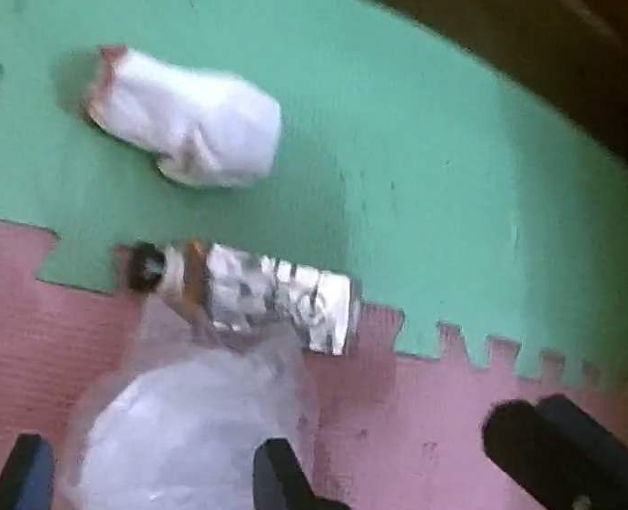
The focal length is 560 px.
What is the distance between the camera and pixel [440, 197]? 312 millimetres
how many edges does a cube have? twelve edges
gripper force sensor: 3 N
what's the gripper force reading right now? 3 N
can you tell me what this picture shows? a bundled white item, a silvery bottle-like object with a dark end and a see-through plastic bag are lying on green and pink foam mats, with black gripper parts at the bottom.
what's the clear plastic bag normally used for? it's normally used for holding or carrying things.
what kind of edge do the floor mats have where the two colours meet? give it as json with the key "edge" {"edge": "interlocking jigsaw-style tabs"}
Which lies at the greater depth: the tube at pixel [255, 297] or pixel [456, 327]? pixel [456, 327]
